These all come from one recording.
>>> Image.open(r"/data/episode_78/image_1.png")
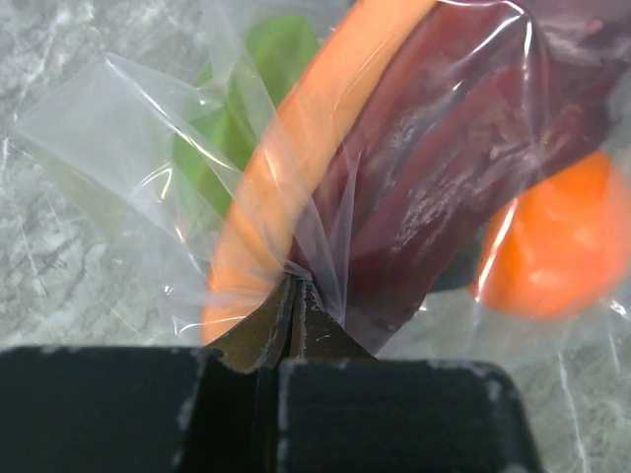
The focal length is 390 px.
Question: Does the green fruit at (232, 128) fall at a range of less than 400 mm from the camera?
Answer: Yes

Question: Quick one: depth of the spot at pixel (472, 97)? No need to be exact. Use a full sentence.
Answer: The depth of the spot at pixel (472, 97) is 172 mm.

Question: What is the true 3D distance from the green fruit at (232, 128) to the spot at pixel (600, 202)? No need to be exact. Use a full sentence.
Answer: A string stretched from the green fruit at (232, 128) to the spot at pixel (600, 202) would measure 171 mm.

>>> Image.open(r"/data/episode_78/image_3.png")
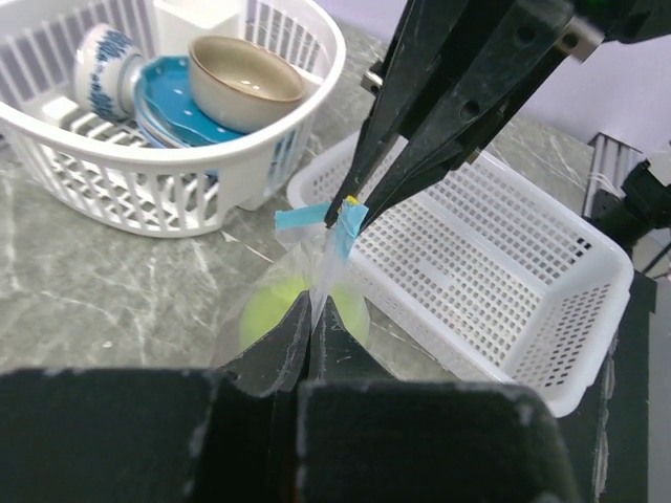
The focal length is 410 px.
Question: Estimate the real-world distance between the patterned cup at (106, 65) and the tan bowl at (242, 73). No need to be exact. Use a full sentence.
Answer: Measured point to point, the patterned cup at (106, 65) and the tan bowl at (242, 73) are 165 mm apart.

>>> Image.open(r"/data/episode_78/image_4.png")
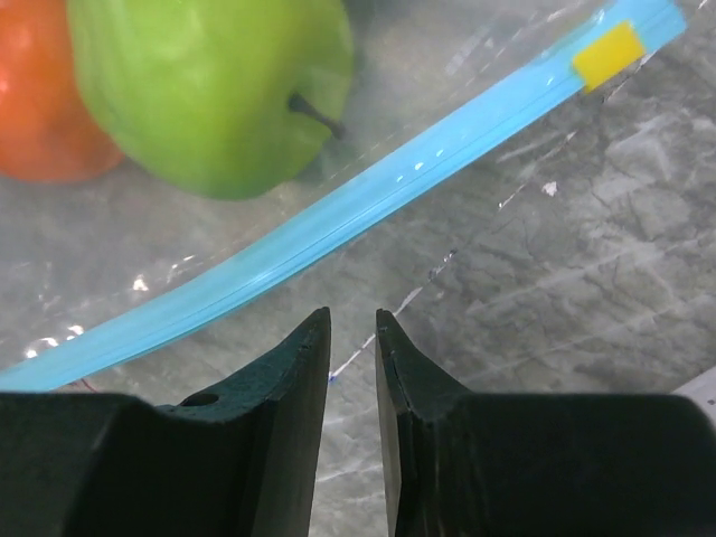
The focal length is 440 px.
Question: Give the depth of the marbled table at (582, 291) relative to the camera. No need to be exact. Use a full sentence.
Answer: From the lens, the marbled table at (582, 291) is about 178 mm away.

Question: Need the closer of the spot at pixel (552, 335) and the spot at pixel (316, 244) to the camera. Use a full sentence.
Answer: Looking at the spot at pixel (552, 335) and the spot at pixel (316, 244), the camera sits closer to the spot at pixel (316, 244).

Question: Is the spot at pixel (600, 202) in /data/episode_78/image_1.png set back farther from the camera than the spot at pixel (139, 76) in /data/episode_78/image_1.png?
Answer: No

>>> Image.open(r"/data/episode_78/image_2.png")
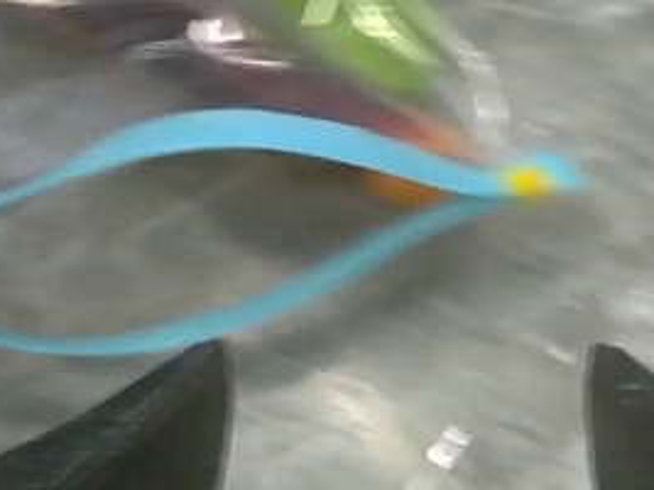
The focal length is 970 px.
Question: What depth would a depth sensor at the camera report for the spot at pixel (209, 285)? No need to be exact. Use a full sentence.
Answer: The camera is separated from the spot at pixel (209, 285) by 362 mm.

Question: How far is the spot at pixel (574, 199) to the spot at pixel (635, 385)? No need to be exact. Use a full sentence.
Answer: The Euclidean distance from the spot at pixel (574, 199) to the spot at pixel (635, 385) measures 257 mm.

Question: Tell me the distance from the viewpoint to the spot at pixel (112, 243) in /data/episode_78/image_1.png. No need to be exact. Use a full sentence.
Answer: The spot at pixel (112, 243) in /data/episode_78/image_1.png is at a depth of 216 mm.

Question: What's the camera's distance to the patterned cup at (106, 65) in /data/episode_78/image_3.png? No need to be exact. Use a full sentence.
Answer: The scene depth at the patterned cup at (106, 65) in /data/episode_78/image_3.png is 476 mm.

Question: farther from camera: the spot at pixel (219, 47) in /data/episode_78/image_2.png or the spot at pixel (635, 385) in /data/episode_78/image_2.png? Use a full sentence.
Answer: Comparing the spot at pixel (635, 385) in /data/episode_78/image_2.png and the spot at pixel (219, 47) in /data/episode_78/image_2.png, the more distant object is the spot at pixel (219, 47) in /data/episode_78/image_2.png.

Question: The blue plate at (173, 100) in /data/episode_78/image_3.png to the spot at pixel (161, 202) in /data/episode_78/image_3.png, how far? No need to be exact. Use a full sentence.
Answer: The spot at pixel (161, 202) in /data/episode_78/image_3.png lies at a distance from the blue plate at (173, 100) in /data/episode_78/image_3.png of about 143 mm.

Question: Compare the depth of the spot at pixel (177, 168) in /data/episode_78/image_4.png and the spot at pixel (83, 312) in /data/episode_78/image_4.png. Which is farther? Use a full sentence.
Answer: Between the spot at pixel (177, 168) in /data/episode_78/image_4.png and the spot at pixel (83, 312) in /data/episode_78/image_4.png, the one lying at greater depth is the spot at pixel (83, 312) in /data/episode_78/image_4.png.

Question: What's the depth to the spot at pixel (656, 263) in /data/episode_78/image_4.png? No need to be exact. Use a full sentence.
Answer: Relative to the camera, the spot at pixel (656, 263) in /data/episode_78/image_4.png sits at a depth of 171 mm.

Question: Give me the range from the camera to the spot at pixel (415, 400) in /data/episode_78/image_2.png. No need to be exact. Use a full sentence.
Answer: Along the camera's viewing axis, the spot at pixel (415, 400) in /data/episode_78/image_2.png is 341 mm out.

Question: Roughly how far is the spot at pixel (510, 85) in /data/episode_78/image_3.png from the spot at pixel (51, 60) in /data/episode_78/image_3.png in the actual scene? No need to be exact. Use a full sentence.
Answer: In the real scene, the spot at pixel (510, 85) in /data/episode_78/image_3.png and the spot at pixel (51, 60) in /data/episode_78/image_3.png are separated by 535 mm, point to point.

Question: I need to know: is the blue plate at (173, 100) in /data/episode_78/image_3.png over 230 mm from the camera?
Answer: Yes

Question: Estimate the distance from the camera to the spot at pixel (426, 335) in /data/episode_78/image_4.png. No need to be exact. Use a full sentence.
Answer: The scene depth at the spot at pixel (426, 335) in /data/episode_78/image_4.png is 192 mm.

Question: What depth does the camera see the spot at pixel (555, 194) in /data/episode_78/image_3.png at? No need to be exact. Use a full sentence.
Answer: The spot at pixel (555, 194) in /data/episode_78/image_3.png has a depth from the camera of 688 mm.

